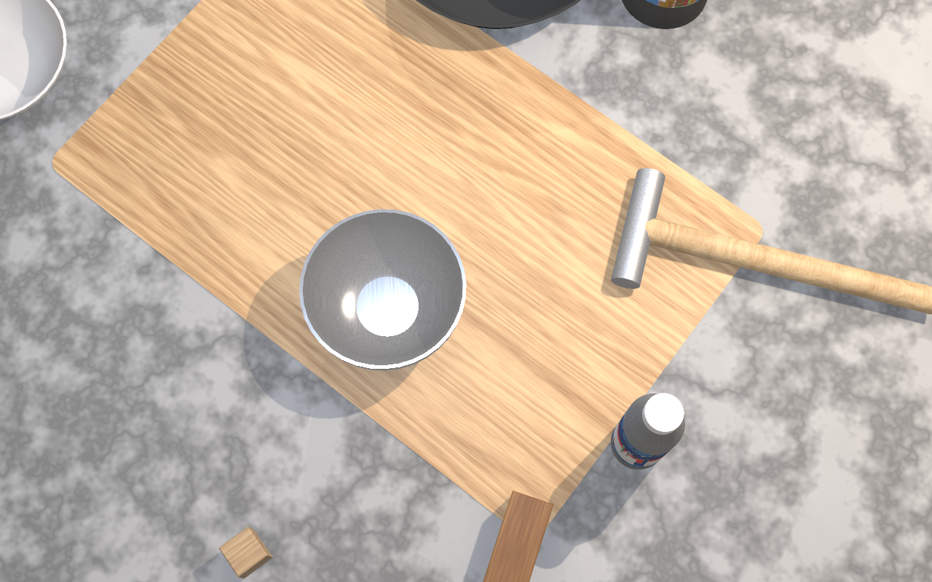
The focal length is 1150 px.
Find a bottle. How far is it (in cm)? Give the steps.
Position in the image: (648, 431)
Opposite edges: (627, 409), (669, 451)
Size in the image = sqrt((669 - 627)**2 + (451 - 409)**2) = 59 px
Real size ~ 4.5 cm
Distance from the camera = focal length * real size / size in the image = 1150 * 4.5 / 59 = 87.7 cm
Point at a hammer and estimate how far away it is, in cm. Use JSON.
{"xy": [745, 254], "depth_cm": 104.2}
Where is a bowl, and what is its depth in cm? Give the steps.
Position in the image: (382, 289)
Opposite edges: (315, 244), (450, 334)
Size in the image = sqrt((450 - 315)**2 + (334 - 244)**2) = 162 px
Real size ~ 14.3 cm
Distance from the camera = focal length * real size / size in the image = 1150 * 14.3 / 162 = 101.5 cm
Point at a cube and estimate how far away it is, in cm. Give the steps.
Position in the image: (245, 552)
Opposite edges: (229, 564), (261, 541)
Size in the image = sqrt((261 - 229)**2 + (564 - 541)**2) = 39 px
Real size ~ 3.2 cm
Distance from the camera = focal length * real size / size in the image = 1150 * 3.2 / 39 = 94.4 cm
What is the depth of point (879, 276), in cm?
103.7
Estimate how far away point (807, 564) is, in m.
0.989
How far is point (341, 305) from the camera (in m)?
1.046
